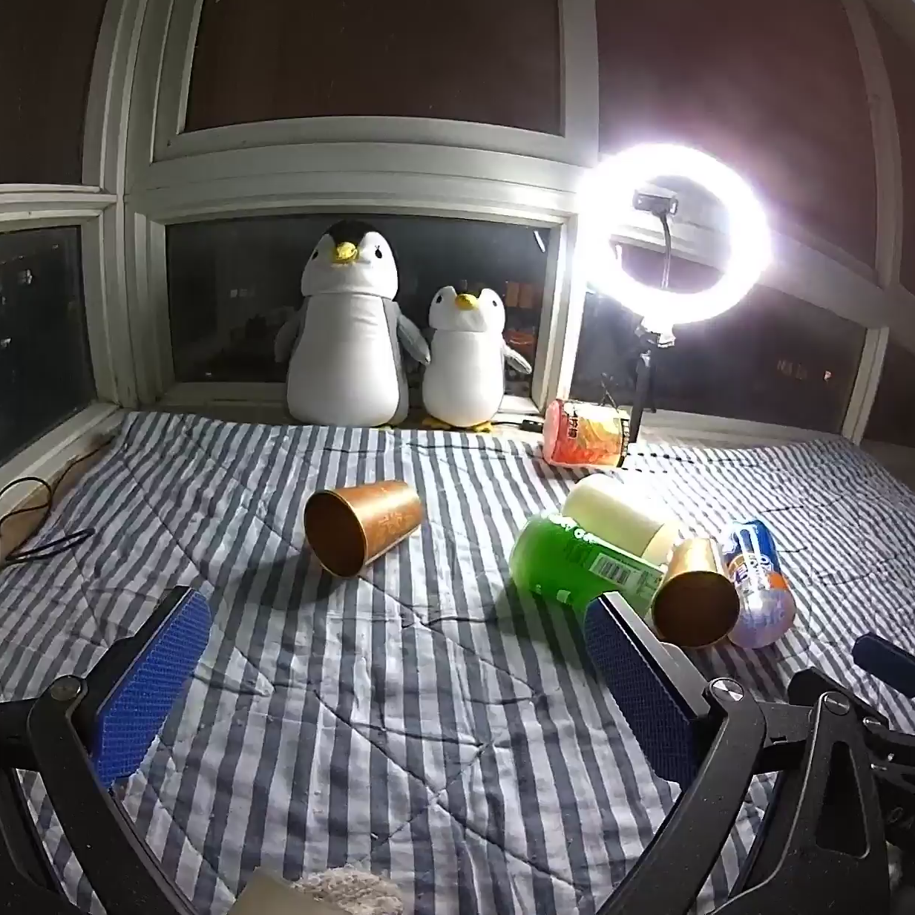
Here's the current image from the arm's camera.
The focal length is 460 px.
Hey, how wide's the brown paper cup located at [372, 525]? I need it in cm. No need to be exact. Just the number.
6
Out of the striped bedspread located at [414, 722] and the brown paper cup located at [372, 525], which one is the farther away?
brown paper cup
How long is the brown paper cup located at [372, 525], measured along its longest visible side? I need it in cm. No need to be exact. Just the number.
10
